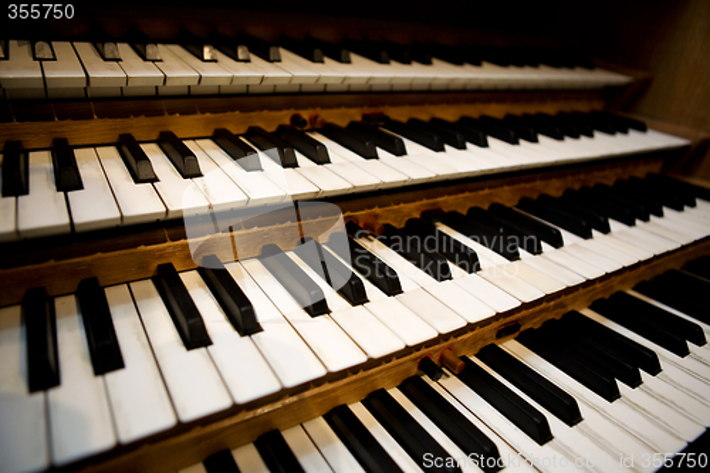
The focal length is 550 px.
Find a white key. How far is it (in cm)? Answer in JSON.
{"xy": [604, 406], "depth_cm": 31.3}
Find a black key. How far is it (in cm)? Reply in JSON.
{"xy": [531, 384], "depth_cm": 31.2}
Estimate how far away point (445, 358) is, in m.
0.317
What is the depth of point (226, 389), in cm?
23.8
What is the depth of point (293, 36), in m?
0.433
